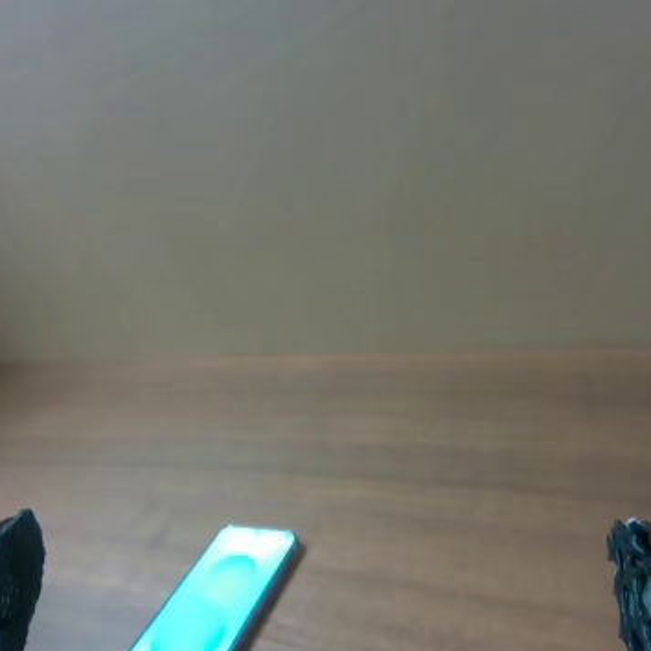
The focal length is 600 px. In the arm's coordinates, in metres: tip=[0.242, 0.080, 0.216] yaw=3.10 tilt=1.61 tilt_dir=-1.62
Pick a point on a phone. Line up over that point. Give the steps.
Phone: pixel (203, 624)
Where the gripper would land: below the picture
Gap right in the picture ≈ -0.133 m
Gap up in the picture ≈ 0.202 m
Picture right, in the arm's axes = (cos(yaw), sin(yaw)) = (cos(3.10), sin(3.10)) = (-0.999, 0.042)
Picture up, in the arm's axes = (-sin(yaw), cos(yaw)) = (-0.042, -0.999)
Move = gap right × picture right + gap up × picture up = -0.133 × (-0.999, 0.042) + 0.202 × (-0.042, -0.999) = (0.124, -0.207) m
Target = tip + move = (0.242, 0.080) + (0.124, -0.207) = (0.366, -0.127) m
Distance to move = √(0.124² + (-0.207)²) = 0.241 m
Lined up before the move (within 0.02 m)? 0.241 ≥ 0.02, so no
